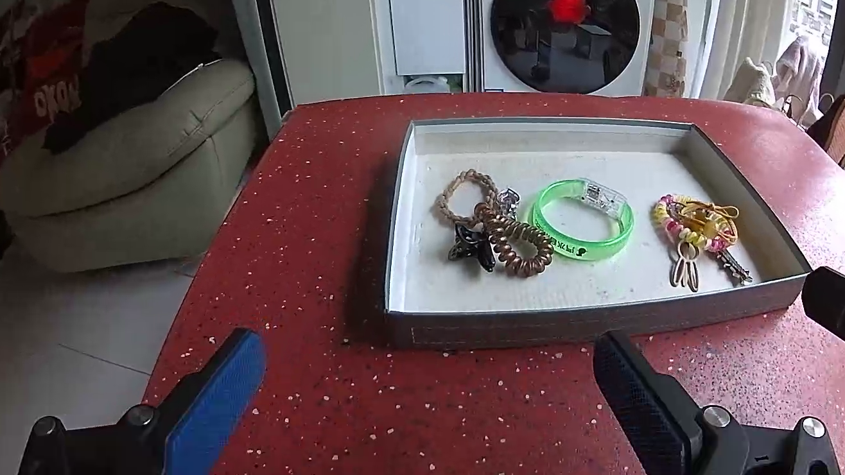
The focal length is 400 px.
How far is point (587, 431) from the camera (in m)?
0.167
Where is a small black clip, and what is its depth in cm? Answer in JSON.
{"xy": [472, 243], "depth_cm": 25.0}
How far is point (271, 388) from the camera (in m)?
0.199
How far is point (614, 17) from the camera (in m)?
1.048
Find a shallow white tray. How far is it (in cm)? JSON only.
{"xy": [668, 162], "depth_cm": 33.8}
